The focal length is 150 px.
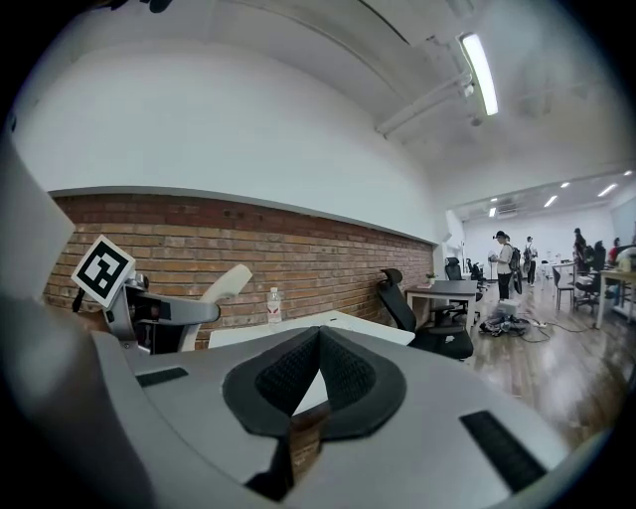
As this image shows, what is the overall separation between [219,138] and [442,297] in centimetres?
231.7

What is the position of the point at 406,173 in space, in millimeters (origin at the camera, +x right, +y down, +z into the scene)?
(1268, -1163, 1851)

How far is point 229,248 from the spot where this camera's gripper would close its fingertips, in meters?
0.80

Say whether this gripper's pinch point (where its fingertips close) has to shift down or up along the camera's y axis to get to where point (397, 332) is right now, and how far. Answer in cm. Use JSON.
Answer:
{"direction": "down", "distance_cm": 33.6}

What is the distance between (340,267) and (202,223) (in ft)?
3.13

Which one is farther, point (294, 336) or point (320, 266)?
point (320, 266)

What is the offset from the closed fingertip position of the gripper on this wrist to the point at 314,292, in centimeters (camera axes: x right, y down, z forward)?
(-2.8, 21.5, 89.4)

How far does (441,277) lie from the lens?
7.783ft

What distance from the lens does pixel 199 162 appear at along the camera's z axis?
0.54m

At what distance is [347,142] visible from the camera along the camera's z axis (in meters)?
1.17

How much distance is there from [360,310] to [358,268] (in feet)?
1.20

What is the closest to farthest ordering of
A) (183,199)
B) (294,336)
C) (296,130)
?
(294,336) → (183,199) → (296,130)

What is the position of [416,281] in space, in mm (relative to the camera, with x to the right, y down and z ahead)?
(1421, 415, 1953)

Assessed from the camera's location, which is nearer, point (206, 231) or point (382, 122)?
point (206, 231)

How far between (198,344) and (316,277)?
0.81m

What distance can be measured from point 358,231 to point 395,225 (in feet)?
1.50

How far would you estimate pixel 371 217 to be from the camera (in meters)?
1.21

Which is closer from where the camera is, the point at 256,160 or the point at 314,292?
the point at 256,160

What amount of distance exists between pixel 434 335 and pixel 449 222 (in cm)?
265.8

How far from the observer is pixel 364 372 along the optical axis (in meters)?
0.06

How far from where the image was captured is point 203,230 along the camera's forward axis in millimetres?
667

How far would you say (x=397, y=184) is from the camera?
63.43 inches

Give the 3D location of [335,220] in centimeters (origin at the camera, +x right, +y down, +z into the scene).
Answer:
(11.8, -24.9, 110.2)

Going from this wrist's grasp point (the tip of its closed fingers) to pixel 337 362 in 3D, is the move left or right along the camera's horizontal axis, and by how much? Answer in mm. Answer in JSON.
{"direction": "right", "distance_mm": 18}

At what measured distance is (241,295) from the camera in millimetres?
748

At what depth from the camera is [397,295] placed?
51.30 inches

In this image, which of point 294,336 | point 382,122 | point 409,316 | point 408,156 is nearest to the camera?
point 294,336
